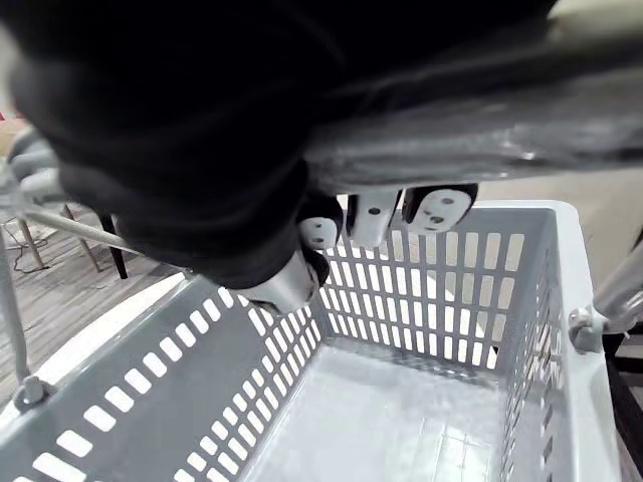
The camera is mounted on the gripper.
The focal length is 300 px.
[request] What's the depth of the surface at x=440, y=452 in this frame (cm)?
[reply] It's 27.0 centimetres away.
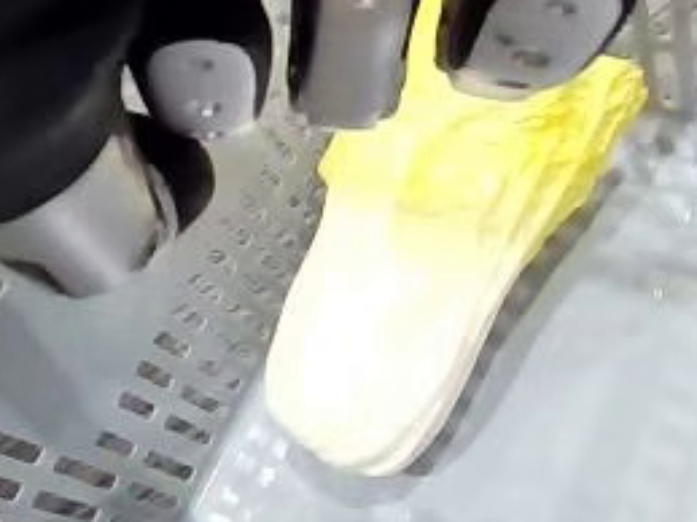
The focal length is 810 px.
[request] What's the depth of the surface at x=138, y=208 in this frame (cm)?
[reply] It's 9.8 centimetres away.
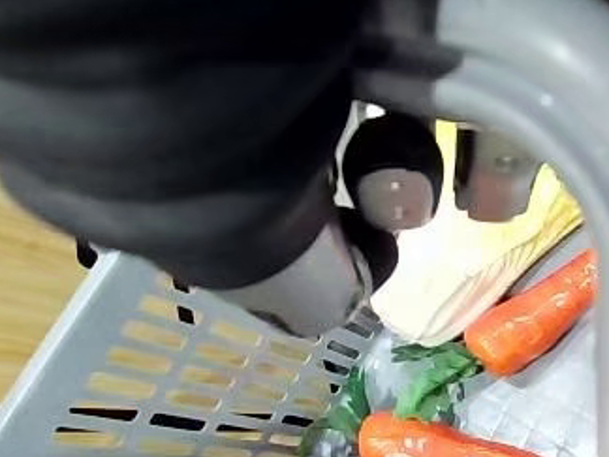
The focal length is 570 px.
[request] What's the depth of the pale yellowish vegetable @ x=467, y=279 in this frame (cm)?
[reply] It's 32.3 centimetres away.
